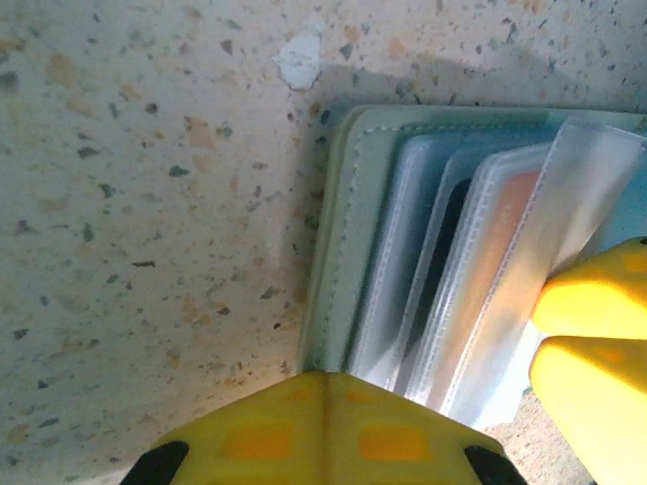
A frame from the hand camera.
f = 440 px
* **finger-to-orange credit card at pixel (511, 202) gap:** 56 mm.
